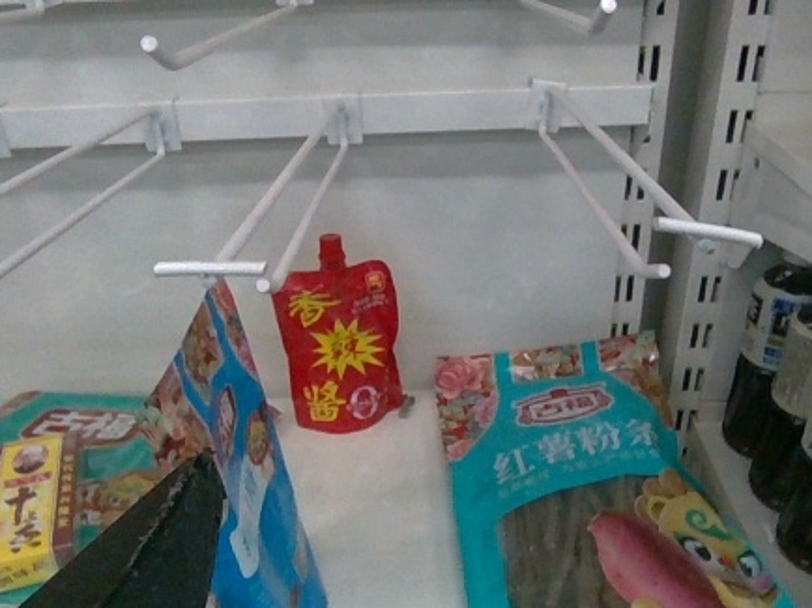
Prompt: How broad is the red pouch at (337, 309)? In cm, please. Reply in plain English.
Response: Edge to edge, the red pouch at (337, 309) spans 9.3 cm.

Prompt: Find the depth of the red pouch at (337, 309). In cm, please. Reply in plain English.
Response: The estimated depth of the red pouch at (337, 309) from the camera is 59.8 cm.

